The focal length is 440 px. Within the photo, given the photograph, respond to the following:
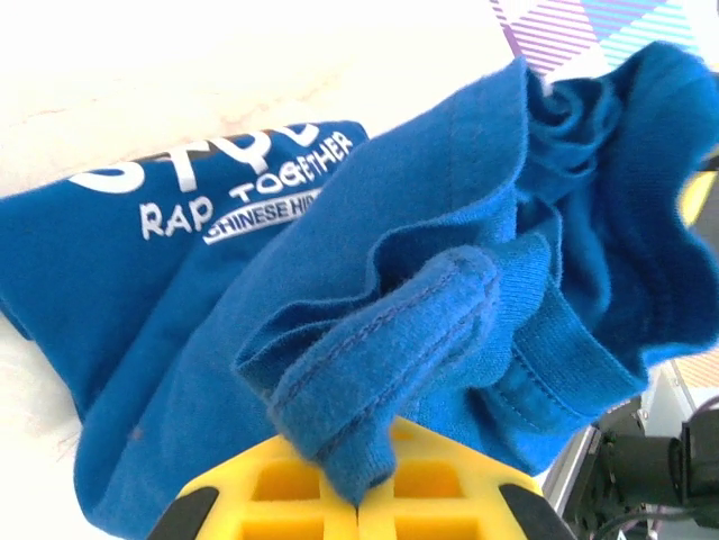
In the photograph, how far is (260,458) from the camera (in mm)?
71

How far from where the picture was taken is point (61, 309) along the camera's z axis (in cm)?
16.8

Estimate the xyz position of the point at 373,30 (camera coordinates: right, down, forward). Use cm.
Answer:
(1.8, -20.9, 38.1)

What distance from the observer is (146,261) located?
0.190 meters

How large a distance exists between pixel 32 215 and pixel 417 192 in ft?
0.500

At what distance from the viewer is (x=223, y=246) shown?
0.668ft

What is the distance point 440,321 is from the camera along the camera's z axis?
0.199 ft

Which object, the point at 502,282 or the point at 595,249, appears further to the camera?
the point at 595,249

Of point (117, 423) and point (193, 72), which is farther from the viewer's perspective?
point (193, 72)

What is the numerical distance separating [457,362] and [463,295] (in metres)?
0.011

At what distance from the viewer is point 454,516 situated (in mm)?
58

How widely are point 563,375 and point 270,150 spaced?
0.611 feet

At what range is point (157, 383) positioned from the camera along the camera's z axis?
0.174 m

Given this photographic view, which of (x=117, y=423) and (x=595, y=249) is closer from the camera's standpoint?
(x=595, y=249)

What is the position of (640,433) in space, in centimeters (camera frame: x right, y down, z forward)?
(33.5, 18.9, 50.8)

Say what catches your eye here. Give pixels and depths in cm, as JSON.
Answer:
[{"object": "t-shirt", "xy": [381, 350], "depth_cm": 5.8}]

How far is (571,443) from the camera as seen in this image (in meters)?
0.416

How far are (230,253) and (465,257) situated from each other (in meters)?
0.156
